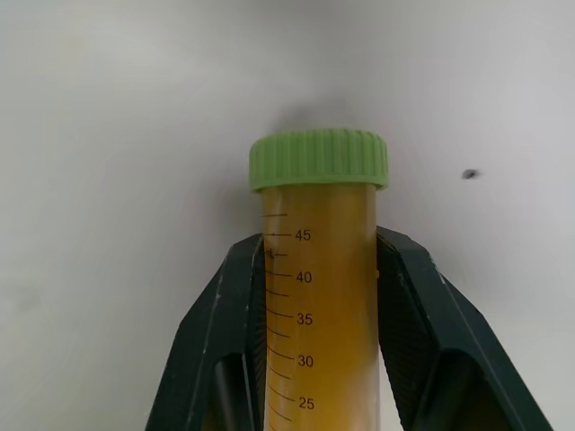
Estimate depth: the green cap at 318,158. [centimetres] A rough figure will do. About 8 centimetres.
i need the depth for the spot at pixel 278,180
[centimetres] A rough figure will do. About 8 centimetres.
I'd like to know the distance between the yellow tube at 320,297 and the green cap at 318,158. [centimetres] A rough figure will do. About 3 centimetres.
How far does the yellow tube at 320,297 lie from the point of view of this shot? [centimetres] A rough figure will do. About 8 centimetres.
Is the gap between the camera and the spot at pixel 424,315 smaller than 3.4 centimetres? No.
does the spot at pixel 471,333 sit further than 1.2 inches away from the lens Yes.
